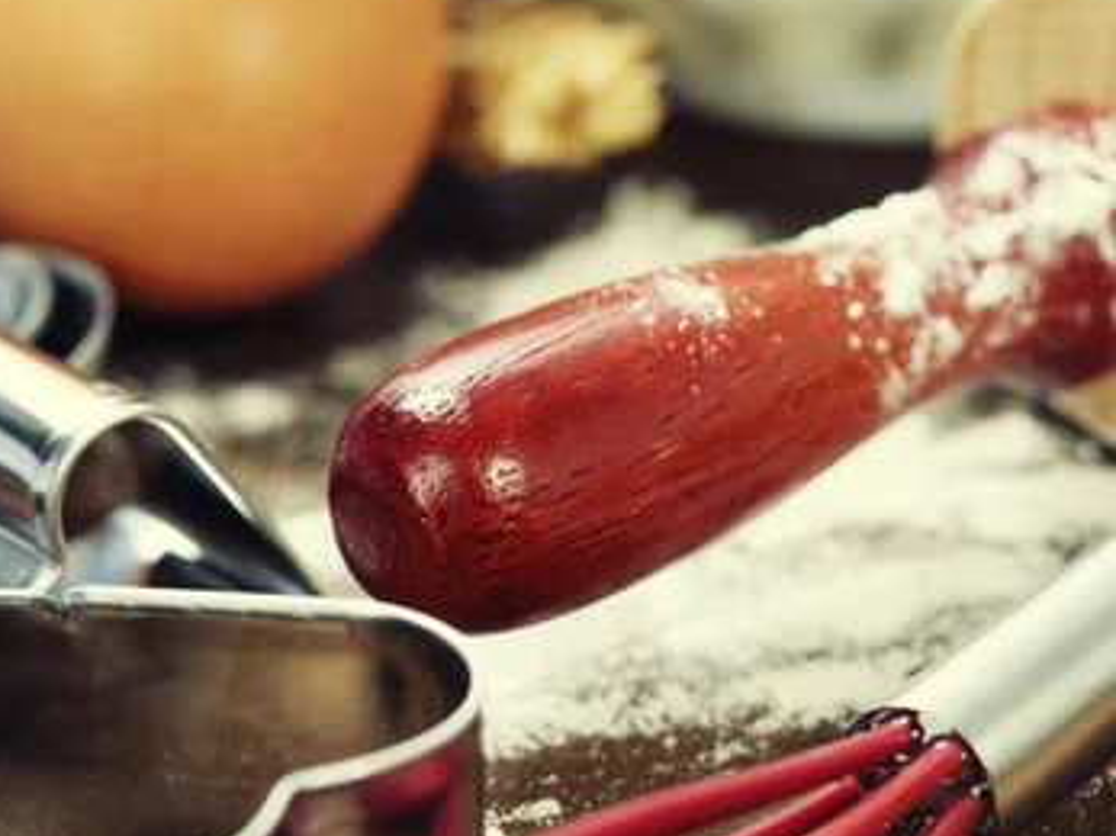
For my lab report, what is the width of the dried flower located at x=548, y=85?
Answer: 0.6 inches
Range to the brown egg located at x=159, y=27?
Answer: 12.8 inches
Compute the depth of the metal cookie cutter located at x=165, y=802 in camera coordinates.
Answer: 10.5 inches
